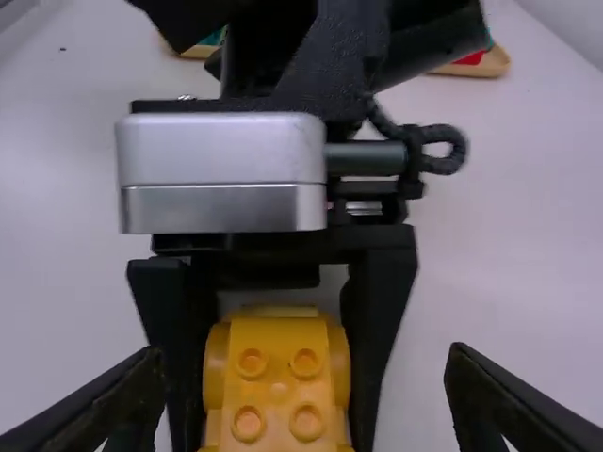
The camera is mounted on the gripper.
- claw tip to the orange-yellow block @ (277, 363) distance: 1.5 cm.
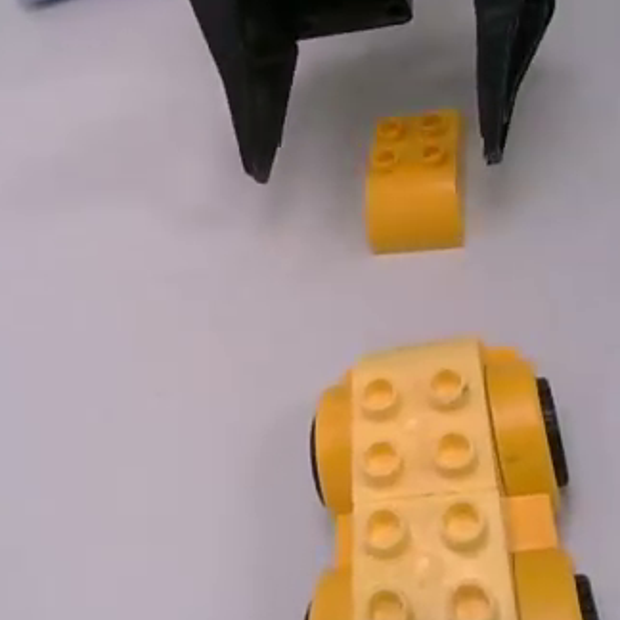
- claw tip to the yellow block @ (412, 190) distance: 16.2 cm.
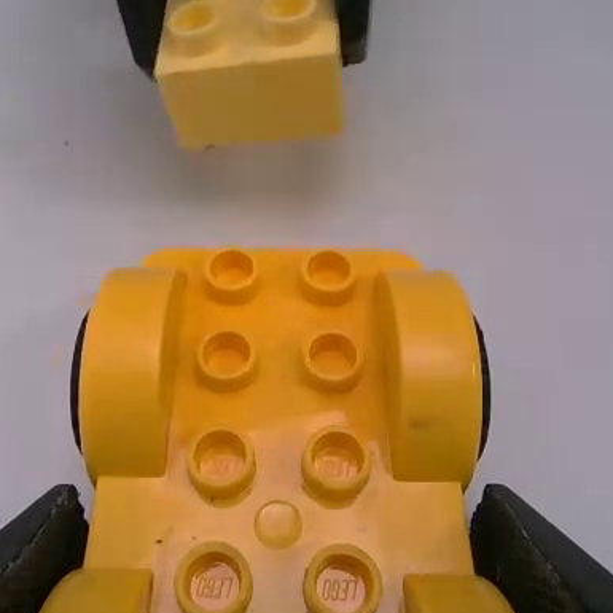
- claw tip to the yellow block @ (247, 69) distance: 7.4 cm.
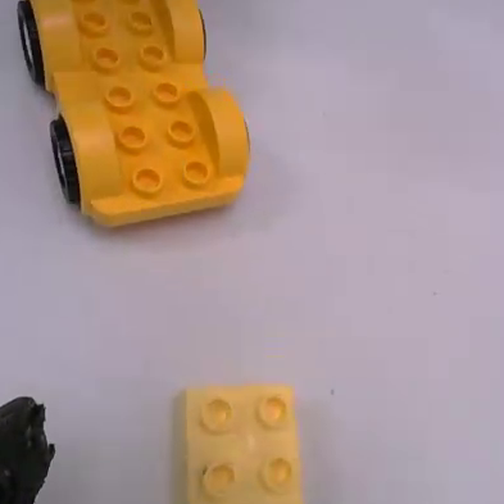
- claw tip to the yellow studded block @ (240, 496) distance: 4.8 cm.
